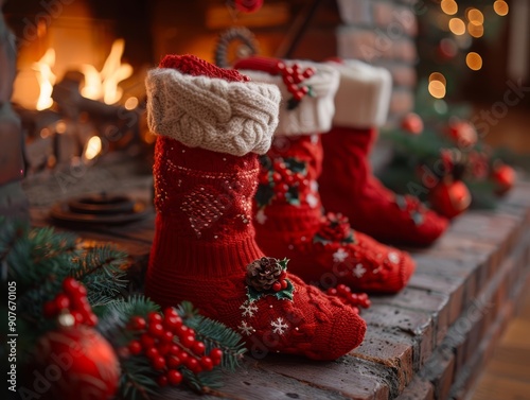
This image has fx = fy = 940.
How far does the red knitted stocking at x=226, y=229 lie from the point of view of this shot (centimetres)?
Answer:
93.3
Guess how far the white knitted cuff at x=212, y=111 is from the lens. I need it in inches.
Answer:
34.2
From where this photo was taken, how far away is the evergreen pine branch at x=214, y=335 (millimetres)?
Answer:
878
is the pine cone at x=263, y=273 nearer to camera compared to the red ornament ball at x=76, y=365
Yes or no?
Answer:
no
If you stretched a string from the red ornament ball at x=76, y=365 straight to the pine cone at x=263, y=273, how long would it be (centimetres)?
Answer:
24.5
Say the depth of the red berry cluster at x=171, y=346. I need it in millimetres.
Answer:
837
